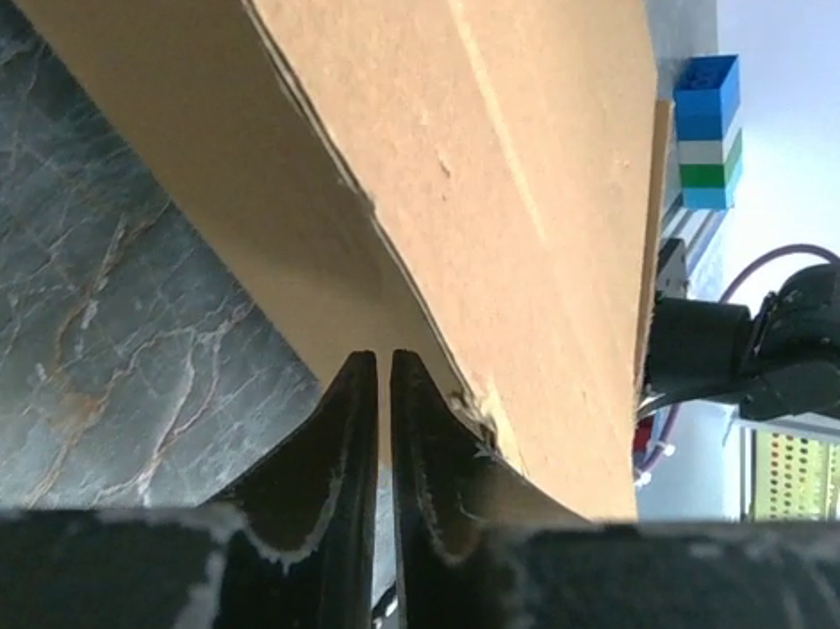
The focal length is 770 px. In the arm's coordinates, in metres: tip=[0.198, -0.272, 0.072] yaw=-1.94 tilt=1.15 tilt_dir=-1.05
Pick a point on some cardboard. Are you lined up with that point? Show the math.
Cardboard: at (309, 106)
Going straight down, the gripper lands at: (159, 333)
Gap right in the picture: about -0.030 m, ignoring height (the point only appears right of the landing spot because of the viewpoint)
Gap up in the picture: about 0.046 m
Picture right, in the arm's axes = (cos(yaw), sin(yaw)) = (cos(-1.94), sin(-1.94)) = (-0.361, -0.933)
Picture up, in the arm's axes = (-sin(yaw), cos(yaw)) = (0.933, -0.361)
Move = gap right * picture right + gap up * picture up = -0.030 * (-0.361, -0.933) + 0.046 * (0.933, -0.361) = (0.054, 0.011) m
Target = tip + move = (0.198, -0.272) + (0.054, 0.011) = (0.252, -0.261) m
Distance to move = sqrt(0.054^2 + 0.011^2) = 0.055 m
Lined up (within 0.02 m)? 0.055 >= 0.02, so no
